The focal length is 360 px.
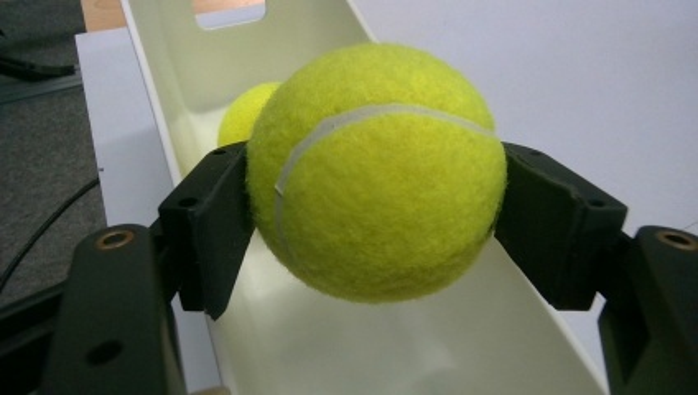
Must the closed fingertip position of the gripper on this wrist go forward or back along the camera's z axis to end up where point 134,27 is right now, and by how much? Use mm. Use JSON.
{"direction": "forward", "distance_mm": 39}

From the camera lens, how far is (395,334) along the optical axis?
19.0cm

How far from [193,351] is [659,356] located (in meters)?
0.186

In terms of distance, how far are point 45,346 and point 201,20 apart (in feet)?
0.919

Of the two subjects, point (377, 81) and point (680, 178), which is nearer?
point (377, 81)

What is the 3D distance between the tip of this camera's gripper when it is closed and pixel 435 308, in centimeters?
10.7

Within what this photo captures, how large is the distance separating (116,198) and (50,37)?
4.606ft

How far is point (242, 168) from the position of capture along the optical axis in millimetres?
97

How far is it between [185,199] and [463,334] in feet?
0.460

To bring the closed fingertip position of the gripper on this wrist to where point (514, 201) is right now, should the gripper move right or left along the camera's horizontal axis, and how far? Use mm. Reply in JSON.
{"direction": "right", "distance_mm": 40}

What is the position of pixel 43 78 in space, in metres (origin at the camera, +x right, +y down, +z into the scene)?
(-0.910, -0.356, 1.056)

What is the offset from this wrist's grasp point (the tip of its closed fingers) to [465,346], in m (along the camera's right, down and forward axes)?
(0.050, 0.074, 0.059)

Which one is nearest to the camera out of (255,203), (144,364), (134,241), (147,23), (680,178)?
(144,364)

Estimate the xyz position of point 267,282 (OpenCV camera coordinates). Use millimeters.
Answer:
(-45, 47, 197)

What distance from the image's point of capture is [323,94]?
8.1 cm

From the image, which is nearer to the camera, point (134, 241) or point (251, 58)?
point (134, 241)

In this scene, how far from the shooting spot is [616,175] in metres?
0.259

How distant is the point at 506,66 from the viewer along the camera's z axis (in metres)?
0.299

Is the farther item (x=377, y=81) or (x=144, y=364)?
(x=377, y=81)

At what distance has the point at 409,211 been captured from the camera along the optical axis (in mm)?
78

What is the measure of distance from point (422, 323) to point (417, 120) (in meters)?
0.144

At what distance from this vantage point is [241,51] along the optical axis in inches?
8.92

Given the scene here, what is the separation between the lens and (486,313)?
0.140 m

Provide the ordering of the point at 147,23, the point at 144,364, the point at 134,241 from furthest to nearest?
the point at 147,23, the point at 134,241, the point at 144,364

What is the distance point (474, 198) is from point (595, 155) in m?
0.240

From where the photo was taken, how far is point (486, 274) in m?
0.133

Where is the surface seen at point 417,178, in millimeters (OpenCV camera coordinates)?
(15, -4, 77)
